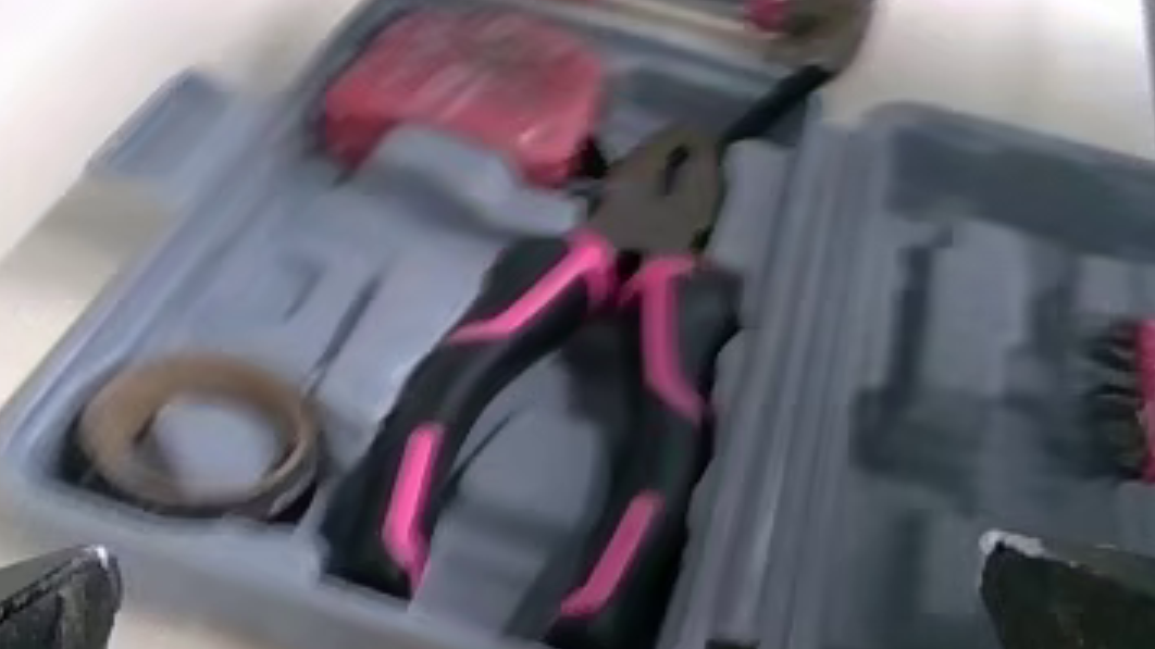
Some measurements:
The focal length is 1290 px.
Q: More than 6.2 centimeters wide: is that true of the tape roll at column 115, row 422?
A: no
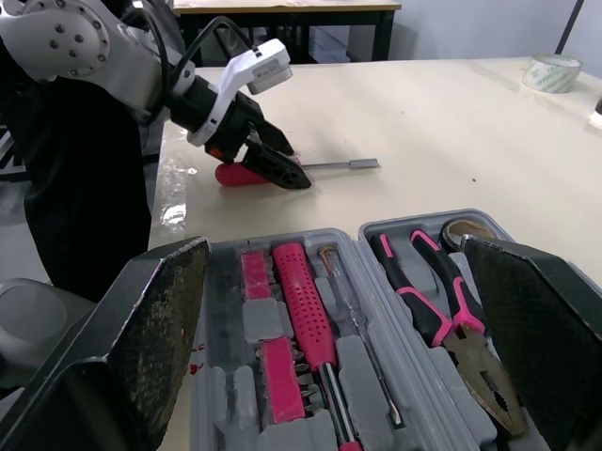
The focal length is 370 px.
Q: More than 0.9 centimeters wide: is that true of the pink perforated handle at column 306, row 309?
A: yes
